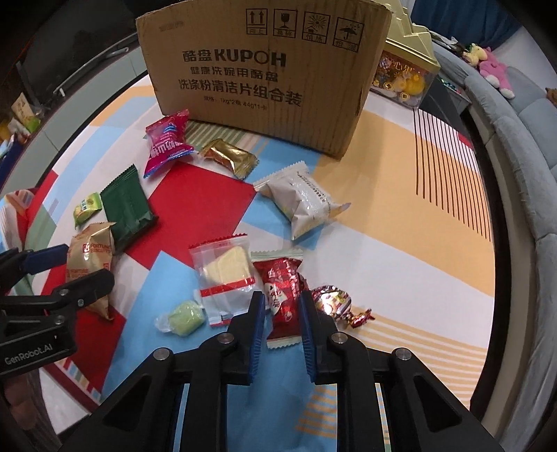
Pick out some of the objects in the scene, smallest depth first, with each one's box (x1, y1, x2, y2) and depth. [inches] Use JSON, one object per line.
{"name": "green wrapped candy", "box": [155, 300, 205, 336], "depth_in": 5.1}
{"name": "clear plastic snack packet", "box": [190, 234, 256, 326], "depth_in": 5.5}
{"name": "white snack packet", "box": [253, 161, 350, 240], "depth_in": 5.8}
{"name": "dark green snack packet", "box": [100, 165, 158, 254], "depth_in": 6.4}

